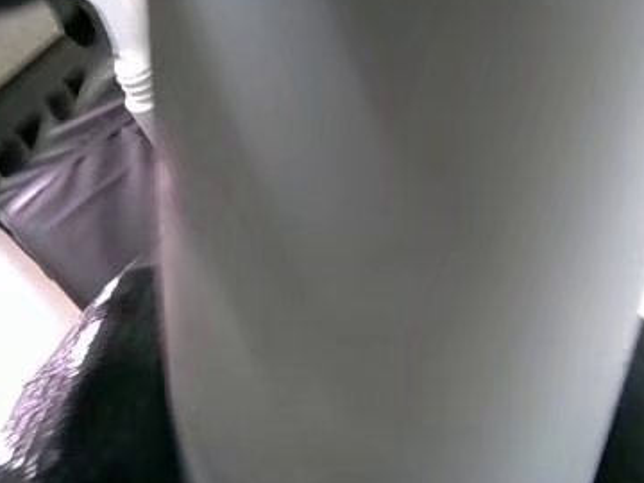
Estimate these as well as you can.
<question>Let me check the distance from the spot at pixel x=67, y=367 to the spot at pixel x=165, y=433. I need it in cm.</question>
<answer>Approx. 1 cm</answer>
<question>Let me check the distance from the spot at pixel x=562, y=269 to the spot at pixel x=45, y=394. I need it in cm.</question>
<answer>Approx. 4 cm</answer>
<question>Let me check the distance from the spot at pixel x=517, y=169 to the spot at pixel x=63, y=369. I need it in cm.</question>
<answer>Approx. 4 cm</answer>
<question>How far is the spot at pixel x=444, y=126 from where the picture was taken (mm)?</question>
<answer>Approx. 52 mm</answer>
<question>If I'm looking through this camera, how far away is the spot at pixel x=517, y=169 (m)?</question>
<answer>Approx. 0.05 m</answer>
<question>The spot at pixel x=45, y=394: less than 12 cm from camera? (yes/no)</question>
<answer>Yes</answer>
